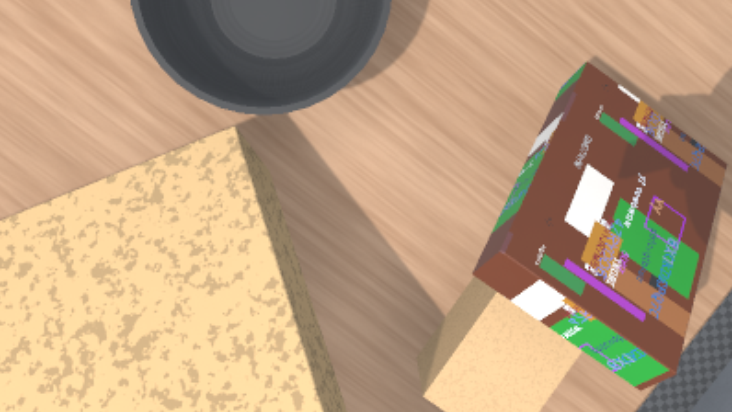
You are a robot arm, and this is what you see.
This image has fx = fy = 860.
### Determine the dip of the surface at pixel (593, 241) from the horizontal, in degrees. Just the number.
42

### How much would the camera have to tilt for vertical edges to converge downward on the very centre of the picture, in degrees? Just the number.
8

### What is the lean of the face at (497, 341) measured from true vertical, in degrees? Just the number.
90

